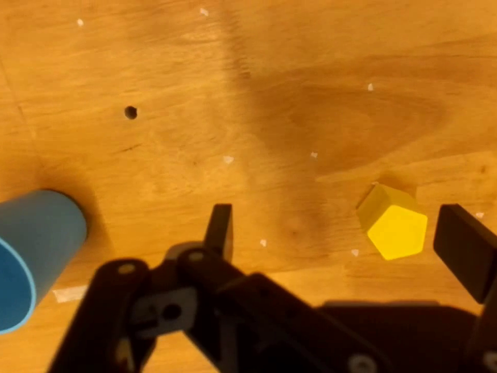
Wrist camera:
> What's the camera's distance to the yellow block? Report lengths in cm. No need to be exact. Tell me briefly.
Roughly 24 cm.
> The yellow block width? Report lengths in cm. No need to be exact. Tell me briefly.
Approximately 4 cm.
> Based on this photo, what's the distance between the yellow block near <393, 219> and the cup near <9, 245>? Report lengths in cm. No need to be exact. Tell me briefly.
Looks like 23 cm.
